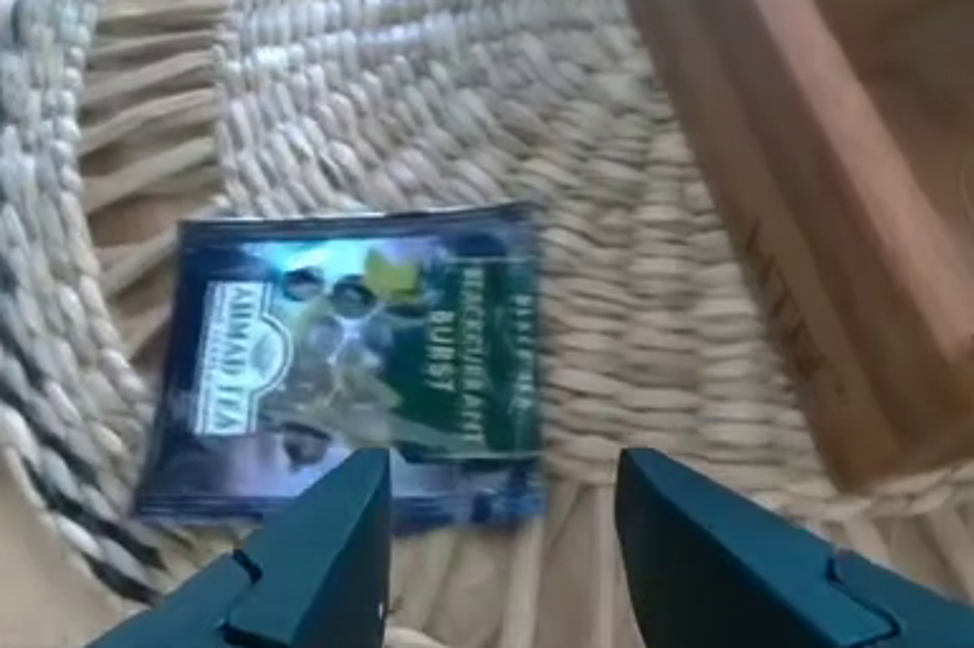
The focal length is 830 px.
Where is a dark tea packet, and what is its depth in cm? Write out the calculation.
Location: (345, 363)
Edges: (166, 372), (541, 368)
Apparent size = √((541 − 166)² + (372 − 368)²) = 375 px
Physical size ≈ 7.3 cm
Depth = focal length × physical size ÷ apparent size = 830 × 7.3 ÷ 375 = 16.2 cm
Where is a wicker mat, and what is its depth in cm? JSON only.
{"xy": [373, 87], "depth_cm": 19.3}
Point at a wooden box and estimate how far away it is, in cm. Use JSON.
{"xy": [881, 261], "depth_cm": 11.3}
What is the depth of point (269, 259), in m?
0.17
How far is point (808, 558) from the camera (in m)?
0.07
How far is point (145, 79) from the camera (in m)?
0.20
